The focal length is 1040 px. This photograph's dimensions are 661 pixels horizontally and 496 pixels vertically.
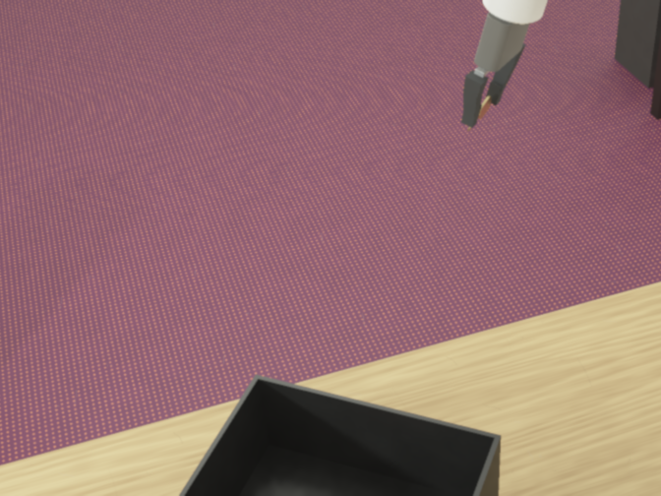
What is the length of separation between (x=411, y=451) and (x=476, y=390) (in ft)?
0.609

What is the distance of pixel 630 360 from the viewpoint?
1373 mm

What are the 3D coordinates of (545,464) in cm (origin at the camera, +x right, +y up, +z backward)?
(26.0, -26.1, -124.9)

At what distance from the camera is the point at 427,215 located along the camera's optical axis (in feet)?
9.418

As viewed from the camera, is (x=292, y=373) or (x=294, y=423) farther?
(x=292, y=373)

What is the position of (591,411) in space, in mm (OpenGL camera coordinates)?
(331, -208, -1309)

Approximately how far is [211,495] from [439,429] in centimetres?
26.6

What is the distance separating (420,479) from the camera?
1.229 m

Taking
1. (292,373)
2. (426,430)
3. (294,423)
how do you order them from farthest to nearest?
(292,373) > (294,423) > (426,430)

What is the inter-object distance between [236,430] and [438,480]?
9.60 inches

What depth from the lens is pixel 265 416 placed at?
127.3 centimetres

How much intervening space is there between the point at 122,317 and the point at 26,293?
0.970ft

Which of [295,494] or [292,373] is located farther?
[292,373]

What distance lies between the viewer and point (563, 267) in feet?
8.702

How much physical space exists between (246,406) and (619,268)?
1650mm

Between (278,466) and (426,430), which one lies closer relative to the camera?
(426,430)

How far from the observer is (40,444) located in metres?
2.315

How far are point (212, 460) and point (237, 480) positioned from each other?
0.290 feet

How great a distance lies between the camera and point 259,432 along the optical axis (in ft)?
4.157

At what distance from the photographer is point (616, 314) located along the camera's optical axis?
1445 millimetres

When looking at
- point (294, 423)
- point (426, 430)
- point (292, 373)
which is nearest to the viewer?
point (426, 430)

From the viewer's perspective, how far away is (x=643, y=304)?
1.457m

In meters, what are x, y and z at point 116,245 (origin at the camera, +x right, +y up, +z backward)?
(-0.588, 0.007, -2.868)
